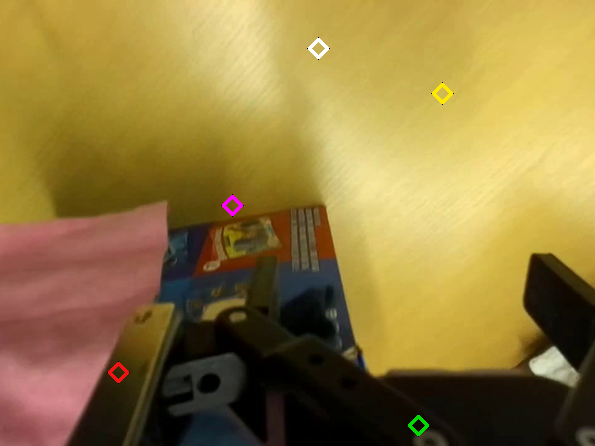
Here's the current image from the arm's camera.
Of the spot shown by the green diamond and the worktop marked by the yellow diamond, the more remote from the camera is the worktop marked by the yellow diamond.
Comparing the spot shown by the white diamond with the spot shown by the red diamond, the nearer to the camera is the spot shown by the red diamond.
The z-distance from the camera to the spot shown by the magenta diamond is 461mm.
